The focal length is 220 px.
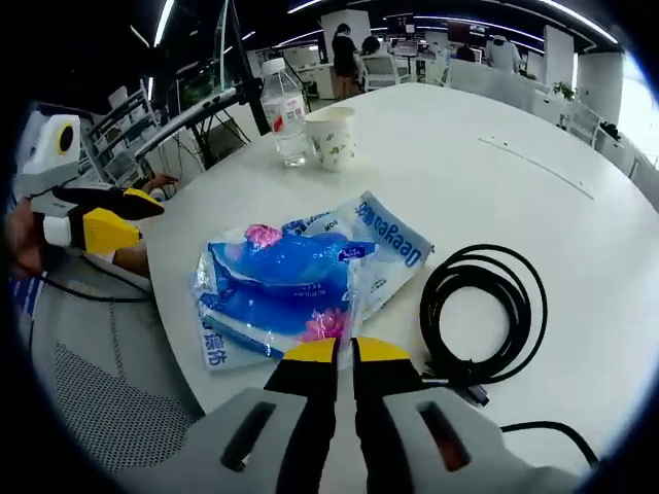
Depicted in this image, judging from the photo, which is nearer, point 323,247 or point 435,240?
point 323,247

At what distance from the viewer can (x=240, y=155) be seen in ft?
1.370

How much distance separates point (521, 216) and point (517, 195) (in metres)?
0.047

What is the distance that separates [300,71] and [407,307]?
4807 millimetres

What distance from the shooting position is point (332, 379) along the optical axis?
70 mm

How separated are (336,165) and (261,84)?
1.434 feet

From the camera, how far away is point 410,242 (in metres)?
0.168

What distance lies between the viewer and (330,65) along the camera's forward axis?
288.9cm

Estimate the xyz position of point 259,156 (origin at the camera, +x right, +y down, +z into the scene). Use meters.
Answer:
(-0.157, -0.168, 0.389)

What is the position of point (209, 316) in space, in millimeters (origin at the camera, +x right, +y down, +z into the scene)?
(-108, 63, 151)

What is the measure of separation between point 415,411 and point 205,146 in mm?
1591

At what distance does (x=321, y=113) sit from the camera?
0.914 feet

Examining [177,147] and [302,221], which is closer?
[302,221]

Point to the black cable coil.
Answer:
[482,309]

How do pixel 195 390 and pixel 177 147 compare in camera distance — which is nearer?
pixel 195 390

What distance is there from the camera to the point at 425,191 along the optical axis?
0.243 meters

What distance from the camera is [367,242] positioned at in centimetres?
19.6

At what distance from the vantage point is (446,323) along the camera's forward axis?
0.143 m
